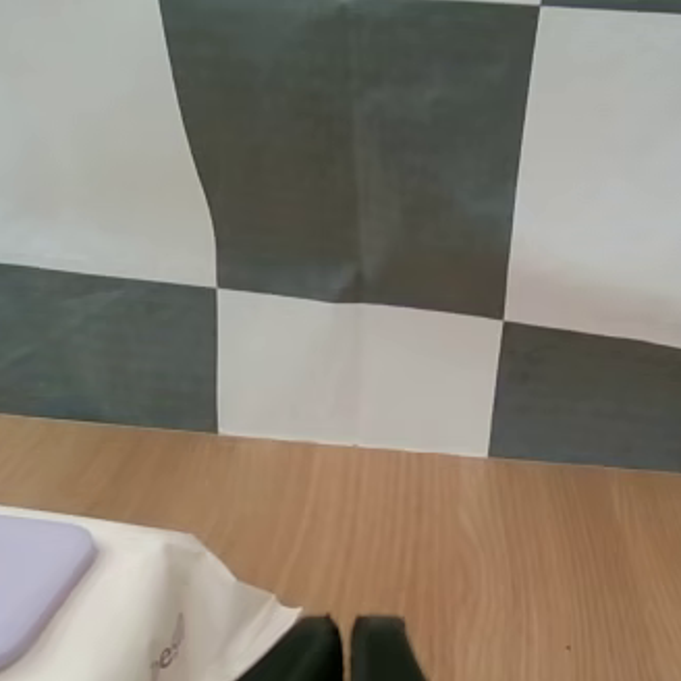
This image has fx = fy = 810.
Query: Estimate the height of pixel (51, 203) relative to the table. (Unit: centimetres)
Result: about 12.3 centimeters
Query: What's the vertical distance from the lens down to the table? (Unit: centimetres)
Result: about 24.0 centimeters
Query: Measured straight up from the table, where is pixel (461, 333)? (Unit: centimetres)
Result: about 7.5 centimeters
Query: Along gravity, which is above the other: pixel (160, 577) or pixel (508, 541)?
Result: pixel (160, 577)
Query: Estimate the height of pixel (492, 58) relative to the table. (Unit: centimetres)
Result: about 21.5 centimeters
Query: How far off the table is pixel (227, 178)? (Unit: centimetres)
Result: about 14.9 centimeters
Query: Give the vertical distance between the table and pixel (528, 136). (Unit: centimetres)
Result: about 18.3 centimeters
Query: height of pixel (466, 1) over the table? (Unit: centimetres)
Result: about 23.5 centimeters
